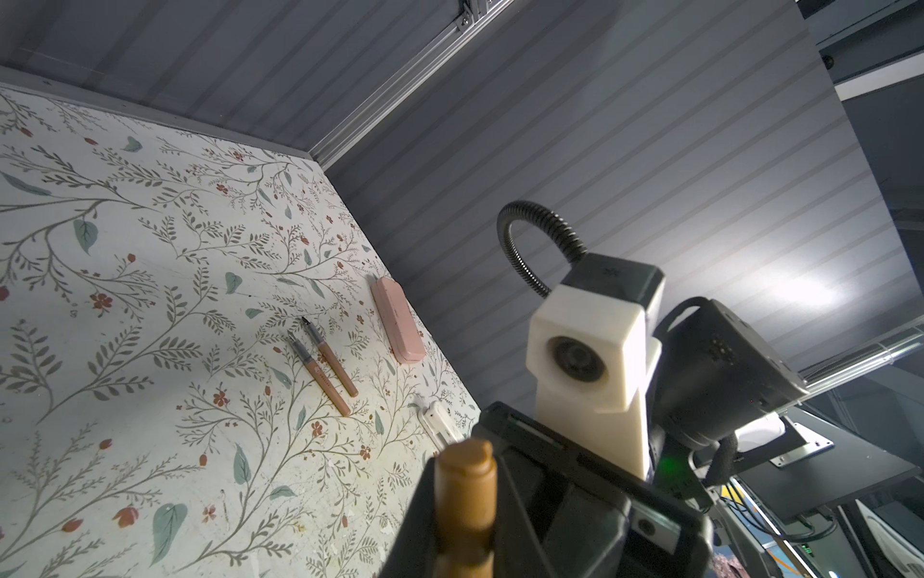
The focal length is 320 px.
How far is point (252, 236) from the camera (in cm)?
43.0
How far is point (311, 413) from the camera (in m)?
0.367
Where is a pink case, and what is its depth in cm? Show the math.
Location: (390, 297)
Edge pixels: (381, 277), (414, 363)
Size in the image = sqrt((414 - 381)^2 + (363 - 277)^2) = 92 px
Real size: about 16.8 cm
Distance from the camera = focal length * real size / size in the image = 320 * 16.8 / 92 = 58.4 cm
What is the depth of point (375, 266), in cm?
69.7
